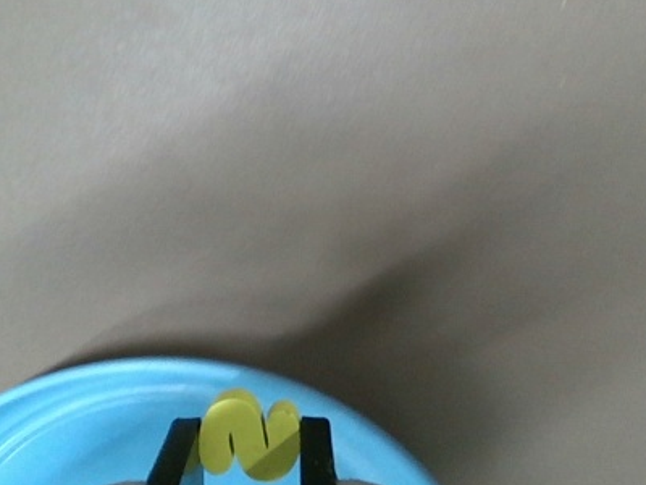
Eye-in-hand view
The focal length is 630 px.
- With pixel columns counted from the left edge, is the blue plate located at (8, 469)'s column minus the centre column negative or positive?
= negative
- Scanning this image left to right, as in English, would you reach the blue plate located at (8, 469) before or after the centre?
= before
